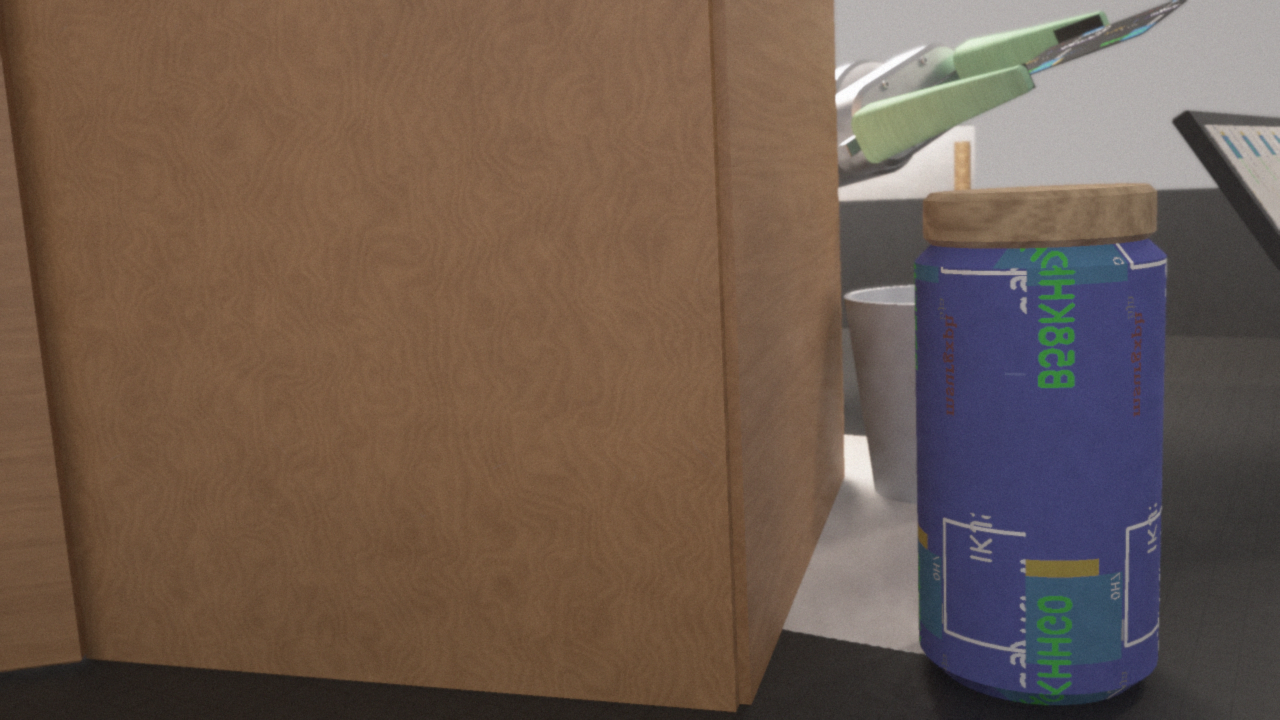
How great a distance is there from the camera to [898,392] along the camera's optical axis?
0.515 m

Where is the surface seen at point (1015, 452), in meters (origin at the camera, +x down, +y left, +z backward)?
(0.025, -0.102, -0.313)

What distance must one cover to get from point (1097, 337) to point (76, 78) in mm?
313

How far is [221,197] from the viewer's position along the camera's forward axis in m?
0.352

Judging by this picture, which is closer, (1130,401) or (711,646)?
(1130,401)

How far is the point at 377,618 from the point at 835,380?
0.859ft

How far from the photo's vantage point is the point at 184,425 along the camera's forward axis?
1.213 ft

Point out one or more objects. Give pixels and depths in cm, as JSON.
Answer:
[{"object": "card", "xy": [1102, 37], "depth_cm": 56.1}]

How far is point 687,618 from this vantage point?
0.333 m

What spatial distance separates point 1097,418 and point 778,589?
0.124 m

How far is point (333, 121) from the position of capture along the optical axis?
338 millimetres

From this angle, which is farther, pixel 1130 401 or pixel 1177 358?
pixel 1177 358

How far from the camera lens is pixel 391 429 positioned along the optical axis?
0.349 meters

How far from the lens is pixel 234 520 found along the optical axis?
370mm

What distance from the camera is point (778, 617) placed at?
1.260 feet

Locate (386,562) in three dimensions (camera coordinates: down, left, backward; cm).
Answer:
(6.3, 7.9, -35.7)

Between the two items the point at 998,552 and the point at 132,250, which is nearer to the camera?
the point at 998,552

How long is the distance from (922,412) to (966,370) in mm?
25
